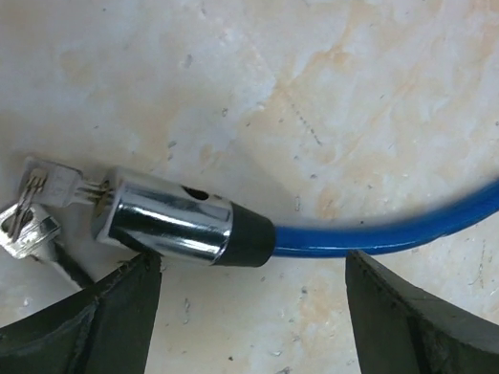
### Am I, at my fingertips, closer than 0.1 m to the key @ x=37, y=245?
Yes.

